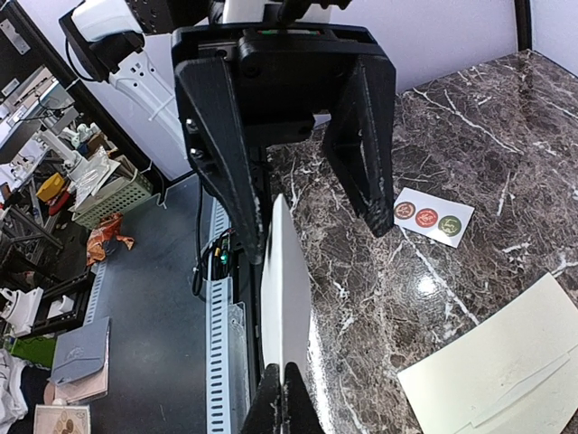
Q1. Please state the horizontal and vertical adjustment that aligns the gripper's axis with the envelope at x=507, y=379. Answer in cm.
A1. Right by 23.2 centimeters and down by 16.1 centimeters.

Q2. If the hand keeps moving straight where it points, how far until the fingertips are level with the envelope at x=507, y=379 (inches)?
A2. 2.9 inches.

